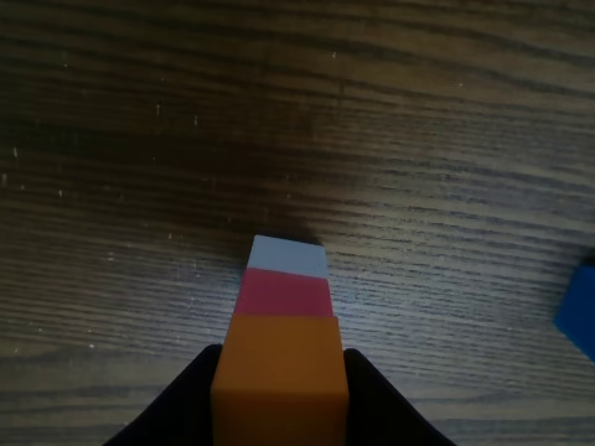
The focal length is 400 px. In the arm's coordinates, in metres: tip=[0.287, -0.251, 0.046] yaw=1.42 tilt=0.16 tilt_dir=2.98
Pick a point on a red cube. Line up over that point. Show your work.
Red cube: pixel (285, 294)
Where the gripper would land: (279, 371)
Offset right in the image: about 0.001 m
Offset up in the image: about 0.010 m
Image right, in the arm's axes = (cos(yaw), sin(yaw)) = (cos(1.42), sin(1.42)) = (0.150, 0.989)
Image up, in the arm's axes = (-sin(yaw), cos(yaw)) = (-0.989, 0.150)
Move = offset right * image right + offset up * image up = 0.001 * (0.150, 0.989) + 0.010 * (-0.989, 0.150) = (-0.010, 0.002) m
Target = tip + move = (0.287, -0.251) + (-0.010, 0.002) = (0.277, -0.249) m
Distance to move = sqrt((-0.010)^2 + 0.002^2) = 0.010 m
Lined up already (within 0.02 m)? 0.010 < 0.02, so yes
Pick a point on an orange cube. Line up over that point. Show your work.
Orange cube: pixel (278, 387)
Where the gripper would land: (279, 371)
Offset right in the image: about 0.000 m
Offset up in the image: about 0.009 m (as if seen from straight overhead; perspective puts the point's pixel below the landing spot)
Image right, in the arm's axes = (cos(yaw), sin(yaw)) = (cos(1.42), sin(1.42)) = (0.150, 0.989)
Image up, in the arm's axes = (-sin(yaw), cos(yaw)) = (-0.989, 0.150)
Move = offset right * image right + offset up * image up = 0.000 * (0.150, 0.989) + 0.009 * (-0.989, 0.150) = (-0.009, 0.001) m
Target = tip + move = (0.287, -0.251) + (-0.009, 0.001) = (0.278, -0.250) m
Distance to move = sqrt((-0.009)^2 + 0.001^2) = 0.009 m
Lined up already (within 0.02 m)? 0.009 < 0.02, so yes
